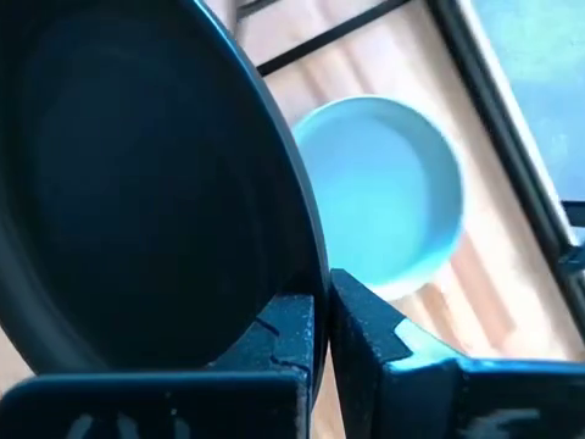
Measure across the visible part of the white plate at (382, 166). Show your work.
Actual size ≈ 18.8 cm
Edge pixels: (361, 96), (414, 290)
Apparent size = √((414 − 361)² + (290 − 96)²) = 201 px
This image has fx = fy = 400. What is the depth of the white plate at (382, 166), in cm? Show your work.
Distance = focal length × actual size / apparent size = 400 × 18.8 / 201 = 37.4 cm
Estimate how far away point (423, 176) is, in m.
0.38
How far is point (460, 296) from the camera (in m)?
0.40
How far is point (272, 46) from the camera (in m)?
0.35
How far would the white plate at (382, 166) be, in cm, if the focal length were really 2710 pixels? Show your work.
Distance = focal length × actual size / apparent size = 2710 × 18.8 / 201 = 253.5 cm
